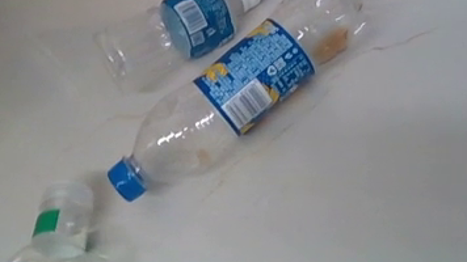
How far ahead of your fingertips is the long bottle located at (192, 127), counting only the way the gripper faces (cm)?
24.1 cm.
What's the lateral misalignment of the long bottle located at (192, 127) relative to the jaws (cm)?
Left: 2.2 cm.
